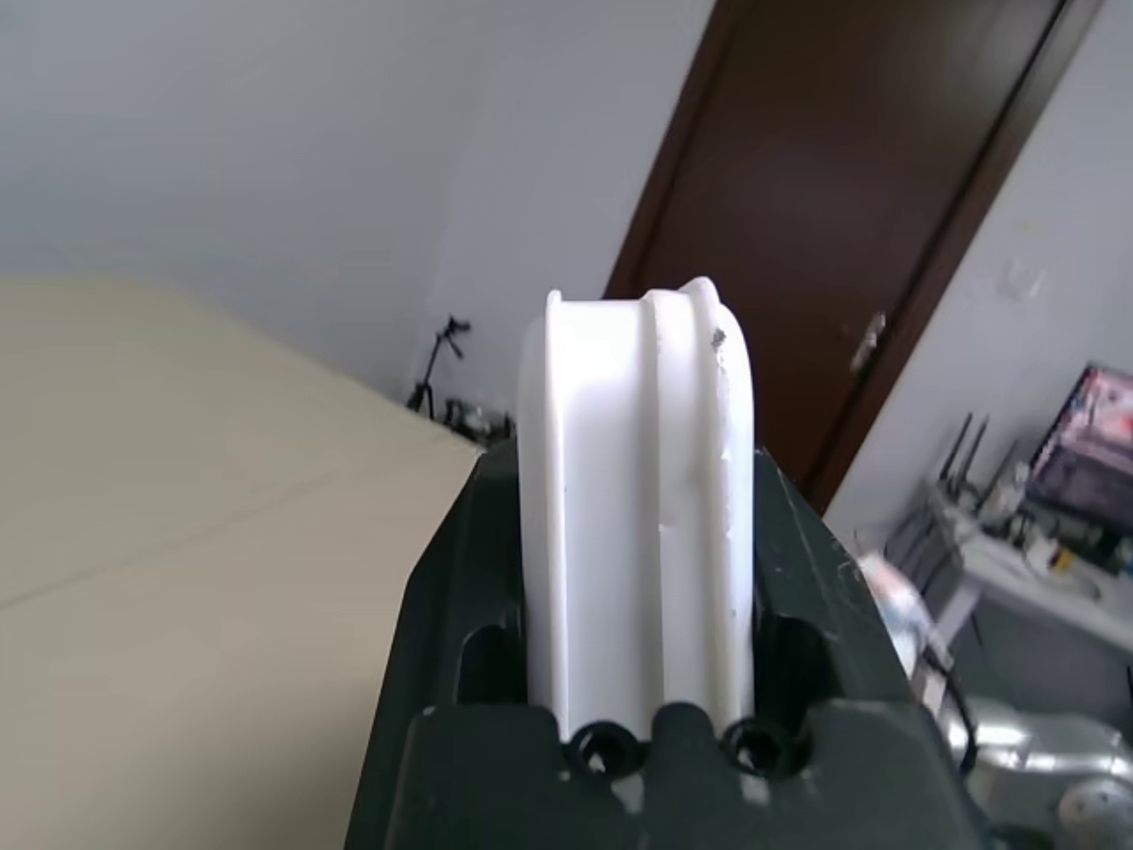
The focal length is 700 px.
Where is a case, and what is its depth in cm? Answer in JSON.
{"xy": [641, 514], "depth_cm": 8.4}
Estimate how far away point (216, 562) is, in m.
0.497
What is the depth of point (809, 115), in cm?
222.8
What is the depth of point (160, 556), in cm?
47.8
